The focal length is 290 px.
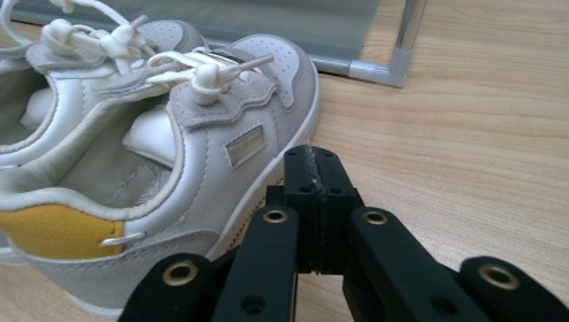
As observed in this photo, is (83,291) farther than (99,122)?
No

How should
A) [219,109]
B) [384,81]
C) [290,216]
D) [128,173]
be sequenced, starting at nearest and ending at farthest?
1. [290,216]
2. [219,109]
3. [128,173]
4. [384,81]

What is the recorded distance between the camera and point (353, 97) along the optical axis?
183 millimetres

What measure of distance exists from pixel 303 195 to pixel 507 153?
13.4 cm

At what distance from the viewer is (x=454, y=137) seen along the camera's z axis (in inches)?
6.24

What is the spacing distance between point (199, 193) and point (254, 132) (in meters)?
0.035

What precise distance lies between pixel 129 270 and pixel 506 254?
0.468 feet

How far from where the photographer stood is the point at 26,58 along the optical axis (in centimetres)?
12.2

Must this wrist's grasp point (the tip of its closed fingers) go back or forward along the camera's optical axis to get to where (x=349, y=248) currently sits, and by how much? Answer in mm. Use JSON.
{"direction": "back", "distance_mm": 37}

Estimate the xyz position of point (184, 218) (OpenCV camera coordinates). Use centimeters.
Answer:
(-3.1, 1.8, 9.1)

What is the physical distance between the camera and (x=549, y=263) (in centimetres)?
11.7

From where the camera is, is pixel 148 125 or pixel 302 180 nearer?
pixel 302 180

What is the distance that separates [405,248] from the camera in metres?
0.060

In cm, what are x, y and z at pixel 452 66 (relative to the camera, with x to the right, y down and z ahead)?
(11.4, -6.3, 19.5)

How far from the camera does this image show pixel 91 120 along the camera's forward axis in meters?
0.109

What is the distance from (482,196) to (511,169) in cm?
2.5

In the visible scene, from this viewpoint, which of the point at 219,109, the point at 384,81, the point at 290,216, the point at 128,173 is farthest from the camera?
the point at 384,81

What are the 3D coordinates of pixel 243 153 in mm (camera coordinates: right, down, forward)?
(-15, -3, 112)

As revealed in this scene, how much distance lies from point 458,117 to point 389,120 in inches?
1.53

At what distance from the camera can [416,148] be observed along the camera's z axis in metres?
0.156

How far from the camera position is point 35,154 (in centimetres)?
10.1

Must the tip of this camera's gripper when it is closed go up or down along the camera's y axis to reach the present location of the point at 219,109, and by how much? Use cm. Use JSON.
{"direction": "up", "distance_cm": 2.5}

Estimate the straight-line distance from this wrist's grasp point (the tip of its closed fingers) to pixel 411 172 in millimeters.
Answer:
66

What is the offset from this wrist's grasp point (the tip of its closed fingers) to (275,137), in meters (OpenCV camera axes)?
(-0.012, -0.016, 0.005)

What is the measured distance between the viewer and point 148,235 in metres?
0.084

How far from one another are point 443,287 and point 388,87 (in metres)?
0.157

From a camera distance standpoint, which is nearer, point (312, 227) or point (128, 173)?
point (312, 227)
